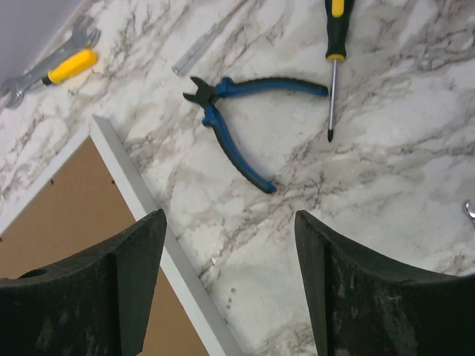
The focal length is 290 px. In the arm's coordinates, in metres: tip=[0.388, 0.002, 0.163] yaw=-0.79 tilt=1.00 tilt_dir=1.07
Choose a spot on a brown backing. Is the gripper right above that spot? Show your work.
Brown backing: at (82, 209)
Where the gripper would land: (297, 208)
Gap right in the picture: about -0.274 m
Gap up in the picture: about -0.001 m
Picture right, in the arm's axes = (cos(yaw), sin(yaw)) = (cos(-0.79), sin(-0.79)) = (0.704, -0.710)
Picture up, in the arm's axes = (-sin(yaw), cos(yaw)) = (0.710, 0.704)
Move = gap right * picture right + gap up * picture up = -0.274 * (0.704, -0.710) + (-0.001) * (0.710, 0.704) = (-0.194, 0.194) m
New position = tip + move = (0.388, 0.002) + (-0.194, 0.194) = (0.194, 0.196) m
Length of the move = sqrt((-0.194)^2 + 0.194^2) = 0.274 m
Lined up (within 0.02 m)? 0.274 >= 0.02, so no
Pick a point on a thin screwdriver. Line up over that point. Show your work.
Thin screwdriver: at (334, 22)
Where the gripper would land: (297, 208)
Gap right in the picture: about 0.043 m
Gap up in the picture: about 0.164 m
Picture right, in the arm's axes = (cos(yaw), sin(yaw)) = (cos(-0.79), sin(-0.79)) = (0.704, -0.710)
Picture up, in the arm's axes = (-sin(yaw), cos(yaw)) = (0.710, 0.704)
Move = gap right * picture right + gap up * picture up = 0.043 * (0.704, -0.710) + 0.164 * (0.710, 0.704) = (0.147, 0.085) m
New position = tip + move = (0.388, 0.002) + (0.147, 0.085) = (0.535, 0.087) m
Length of the move = sqrt(0.147^2 + 0.085^2) = 0.170 m
Already lined up (within 0.02 m)? 0.170 >= 0.02, so no
